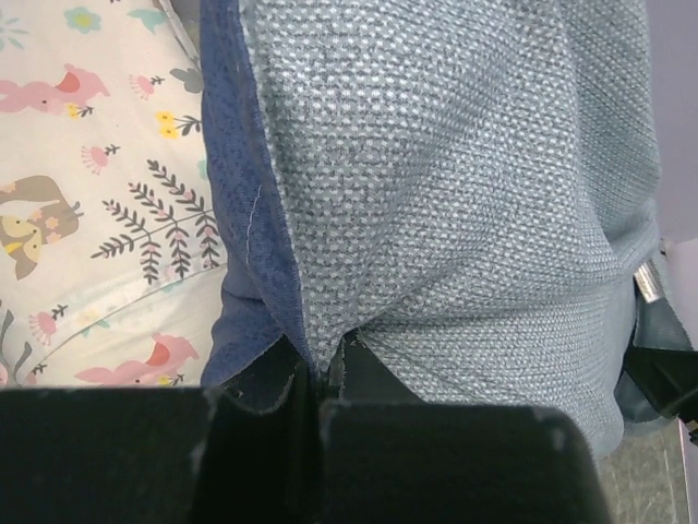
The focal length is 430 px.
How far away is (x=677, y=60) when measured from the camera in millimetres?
470

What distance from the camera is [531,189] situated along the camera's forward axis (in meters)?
0.129

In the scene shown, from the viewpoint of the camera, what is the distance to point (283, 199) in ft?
0.299

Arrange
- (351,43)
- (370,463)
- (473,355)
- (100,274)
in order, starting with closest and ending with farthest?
(370,463)
(351,43)
(473,355)
(100,274)

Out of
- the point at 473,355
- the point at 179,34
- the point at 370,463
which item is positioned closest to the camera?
the point at 370,463

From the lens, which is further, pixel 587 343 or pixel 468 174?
pixel 587 343

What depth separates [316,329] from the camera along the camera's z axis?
10.0 cm

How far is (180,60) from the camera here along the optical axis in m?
0.398

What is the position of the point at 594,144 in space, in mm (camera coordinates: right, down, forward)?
(96, -47, 164)

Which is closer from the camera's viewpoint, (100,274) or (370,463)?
(370,463)

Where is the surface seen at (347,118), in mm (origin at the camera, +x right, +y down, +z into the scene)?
(0, -30, 89)

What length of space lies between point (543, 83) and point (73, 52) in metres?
0.389

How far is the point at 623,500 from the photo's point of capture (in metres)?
0.605

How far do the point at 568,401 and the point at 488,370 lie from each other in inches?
1.77

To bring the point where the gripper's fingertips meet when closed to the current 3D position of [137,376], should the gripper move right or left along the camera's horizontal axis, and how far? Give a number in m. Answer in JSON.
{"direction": "left", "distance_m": 0.154}

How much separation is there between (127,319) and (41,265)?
7.1cm

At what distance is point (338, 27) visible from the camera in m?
0.087

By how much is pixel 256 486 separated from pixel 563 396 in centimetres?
14.2

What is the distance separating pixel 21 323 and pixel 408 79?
0.336 metres

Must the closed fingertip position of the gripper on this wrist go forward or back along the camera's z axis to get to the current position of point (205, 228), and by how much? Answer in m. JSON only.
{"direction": "forward", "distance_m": 0.209}

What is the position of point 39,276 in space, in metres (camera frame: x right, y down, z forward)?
(-0.225, 0.009, 0.308)

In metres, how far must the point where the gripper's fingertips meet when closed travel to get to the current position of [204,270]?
0.230

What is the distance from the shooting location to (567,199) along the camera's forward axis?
5.23 inches

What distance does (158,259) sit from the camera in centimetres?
33.7

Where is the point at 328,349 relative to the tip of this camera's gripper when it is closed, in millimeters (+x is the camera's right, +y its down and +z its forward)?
(2, 2, -52)

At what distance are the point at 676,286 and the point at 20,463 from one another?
3.337 ft

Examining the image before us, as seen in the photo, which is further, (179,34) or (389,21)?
(179,34)
